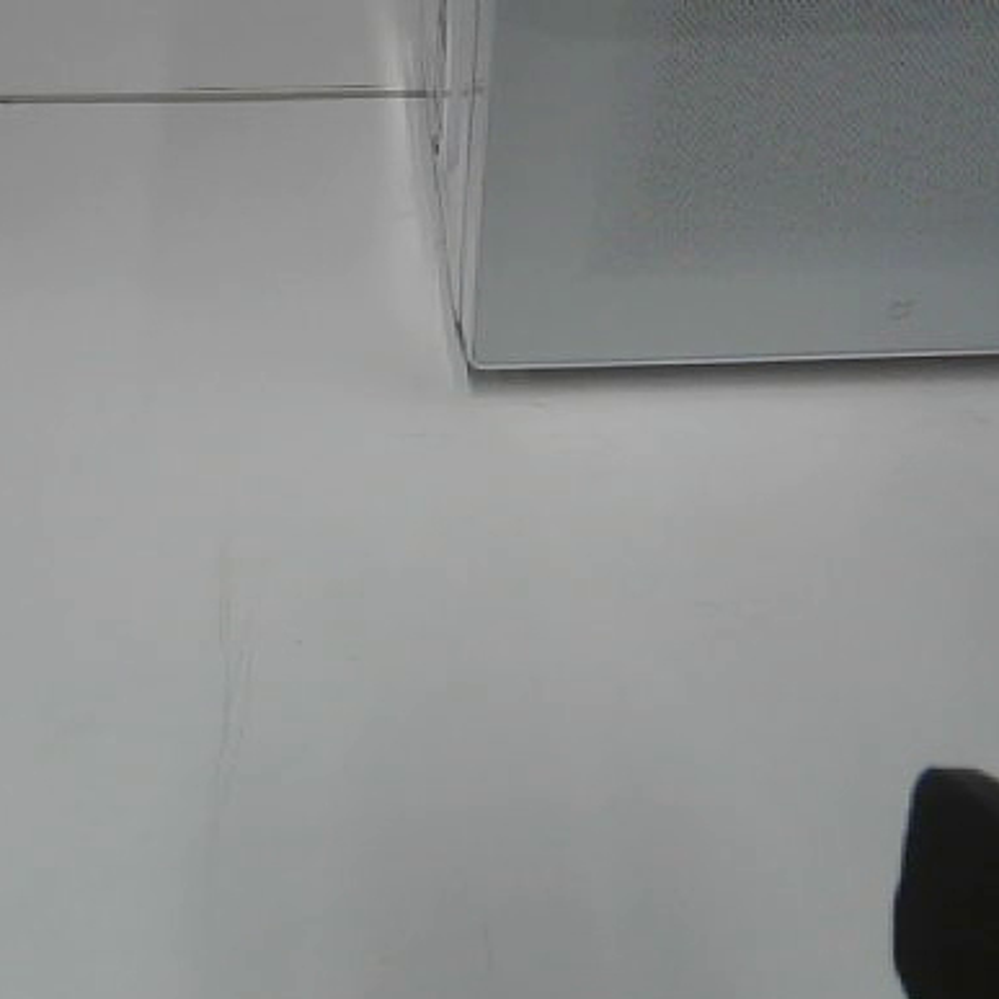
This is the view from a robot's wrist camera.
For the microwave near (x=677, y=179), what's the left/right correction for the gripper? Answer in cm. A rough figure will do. 11 to the right
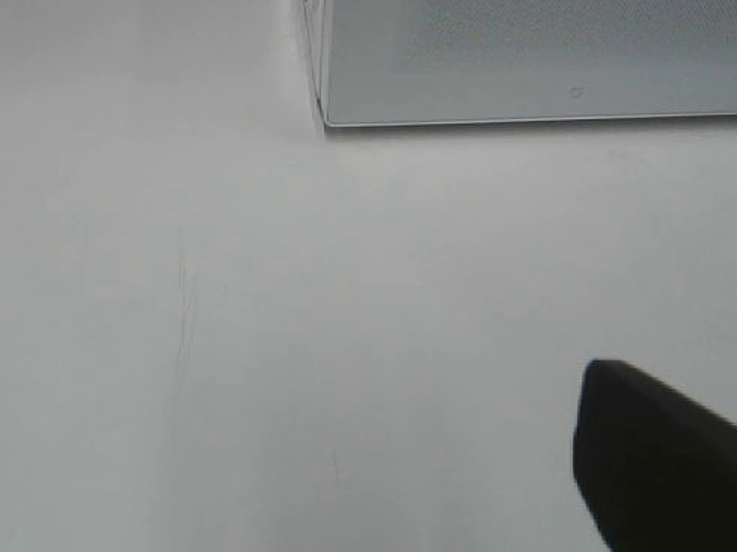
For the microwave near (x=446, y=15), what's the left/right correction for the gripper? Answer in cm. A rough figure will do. 11 to the right
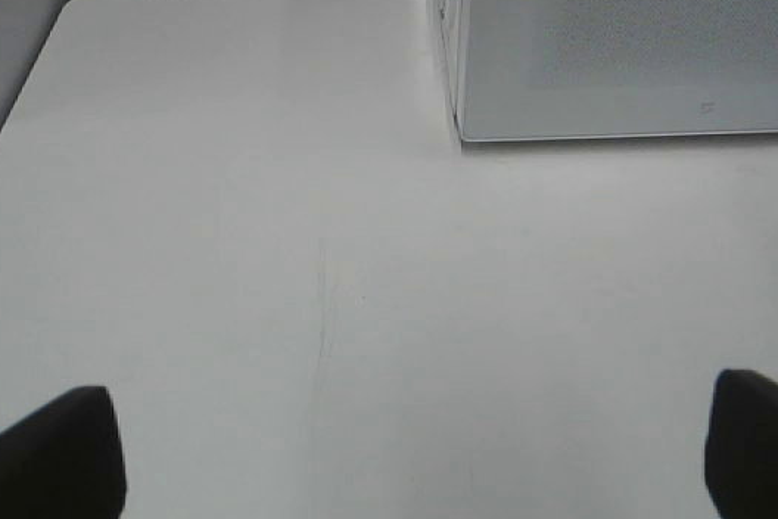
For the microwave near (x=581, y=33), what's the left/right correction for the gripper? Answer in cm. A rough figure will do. 11 to the right
